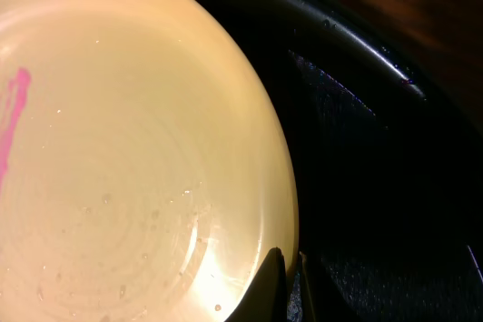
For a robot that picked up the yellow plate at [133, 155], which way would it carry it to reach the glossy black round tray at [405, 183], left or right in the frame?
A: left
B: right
B
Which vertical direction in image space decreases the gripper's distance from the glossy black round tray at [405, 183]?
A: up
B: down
A
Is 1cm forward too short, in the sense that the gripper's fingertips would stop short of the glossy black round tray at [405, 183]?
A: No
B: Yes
B
